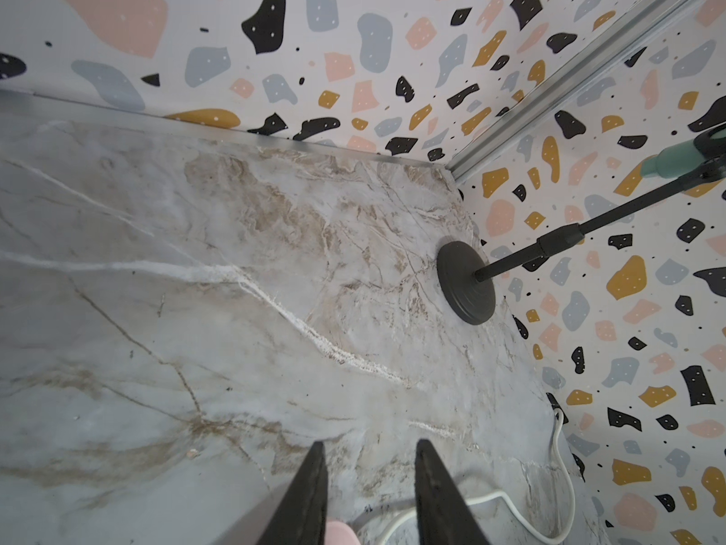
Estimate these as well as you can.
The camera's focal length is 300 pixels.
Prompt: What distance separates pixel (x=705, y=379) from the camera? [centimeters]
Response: 38.6

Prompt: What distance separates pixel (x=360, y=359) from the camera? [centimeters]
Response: 27.5

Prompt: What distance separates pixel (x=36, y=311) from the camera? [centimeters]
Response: 16.4

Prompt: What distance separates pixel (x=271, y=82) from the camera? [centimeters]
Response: 28.9

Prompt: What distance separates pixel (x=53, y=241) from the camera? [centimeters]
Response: 17.9

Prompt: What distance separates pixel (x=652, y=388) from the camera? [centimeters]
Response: 42.4

